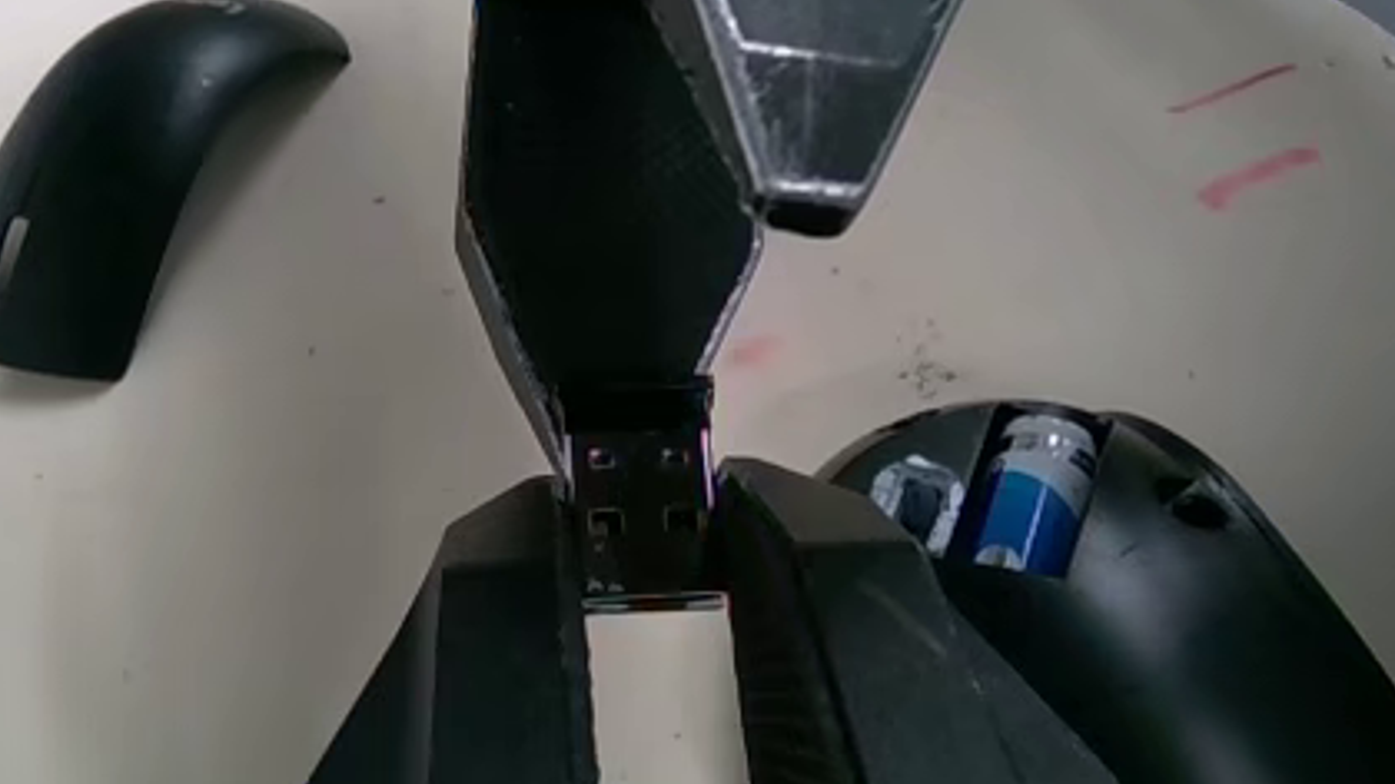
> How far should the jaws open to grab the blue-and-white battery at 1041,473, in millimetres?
11 millimetres
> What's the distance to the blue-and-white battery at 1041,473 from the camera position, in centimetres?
16.7 centimetres
